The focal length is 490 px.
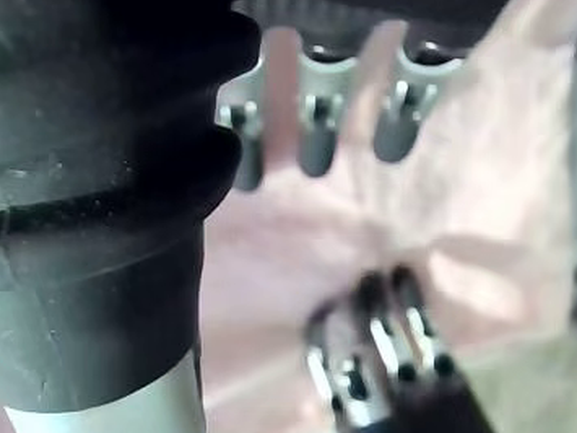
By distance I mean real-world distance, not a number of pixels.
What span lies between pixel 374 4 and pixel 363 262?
0.595 feet

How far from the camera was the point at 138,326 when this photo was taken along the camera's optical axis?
0.069m

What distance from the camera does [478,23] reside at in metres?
0.104

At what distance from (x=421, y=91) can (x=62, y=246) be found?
0.129 metres

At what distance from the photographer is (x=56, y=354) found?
6.7 cm

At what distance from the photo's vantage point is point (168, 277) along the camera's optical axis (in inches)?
2.70

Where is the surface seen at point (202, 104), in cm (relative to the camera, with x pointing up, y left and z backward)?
(1.4, 1.1, -6.3)

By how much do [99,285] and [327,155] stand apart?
0.463 feet

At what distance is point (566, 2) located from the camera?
243 millimetres

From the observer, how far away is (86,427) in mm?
75

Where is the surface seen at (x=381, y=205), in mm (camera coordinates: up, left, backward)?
(5, -46, -245)

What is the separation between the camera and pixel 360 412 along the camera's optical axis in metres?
0.244

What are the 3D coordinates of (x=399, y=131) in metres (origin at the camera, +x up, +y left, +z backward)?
(0.030, -0.039, -0.173)

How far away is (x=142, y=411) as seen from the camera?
77 millimetres

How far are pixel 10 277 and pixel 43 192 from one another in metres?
0.011

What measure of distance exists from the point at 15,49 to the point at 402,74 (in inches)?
4.94

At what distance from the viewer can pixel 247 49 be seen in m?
0.069

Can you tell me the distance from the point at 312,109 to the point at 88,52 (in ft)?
0.415
